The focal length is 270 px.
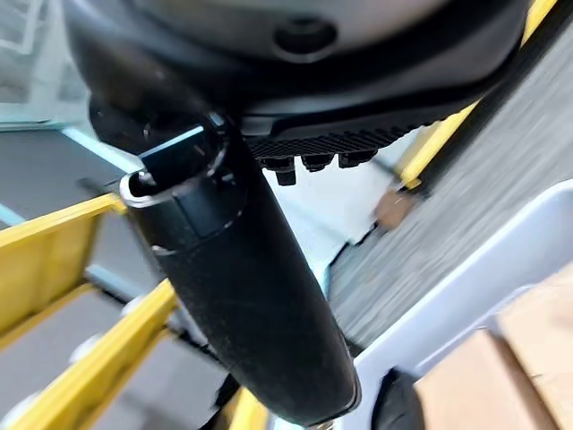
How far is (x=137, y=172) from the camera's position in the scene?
6.7 centimetres

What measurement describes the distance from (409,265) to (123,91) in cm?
145.9

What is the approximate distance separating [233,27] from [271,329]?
0.206 feet

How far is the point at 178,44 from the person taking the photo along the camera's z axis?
1.83 inches

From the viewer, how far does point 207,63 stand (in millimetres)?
49

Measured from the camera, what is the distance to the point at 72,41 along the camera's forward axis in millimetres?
46

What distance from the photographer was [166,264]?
0.06 meters

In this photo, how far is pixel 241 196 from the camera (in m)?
0.06

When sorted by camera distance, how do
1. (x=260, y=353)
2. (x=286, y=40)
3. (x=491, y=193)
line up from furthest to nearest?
(x=491, y=193)
(x=260, y=353)
(x=286, y=40)

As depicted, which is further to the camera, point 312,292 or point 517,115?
point 517,115

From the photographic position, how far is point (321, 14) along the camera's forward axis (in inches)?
1.91

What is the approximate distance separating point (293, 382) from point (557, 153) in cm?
126.4

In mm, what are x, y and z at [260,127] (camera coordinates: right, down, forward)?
(-6, -22, 61)

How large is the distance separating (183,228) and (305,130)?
0.117 ft

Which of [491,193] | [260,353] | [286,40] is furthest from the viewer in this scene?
[491,193]

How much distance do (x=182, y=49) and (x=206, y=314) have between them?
5.6cm

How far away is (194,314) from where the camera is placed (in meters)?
0.07

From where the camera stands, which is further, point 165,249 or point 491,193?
point 491,193

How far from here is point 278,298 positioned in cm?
6.6

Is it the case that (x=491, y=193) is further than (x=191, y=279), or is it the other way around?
(x=491, y=193)

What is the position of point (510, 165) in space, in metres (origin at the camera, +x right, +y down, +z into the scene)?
(0.904, -0.235, 1.077)

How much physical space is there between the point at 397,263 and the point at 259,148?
1.52m

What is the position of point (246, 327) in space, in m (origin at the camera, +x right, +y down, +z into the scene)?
(-0.010, 0.025, 0.066)
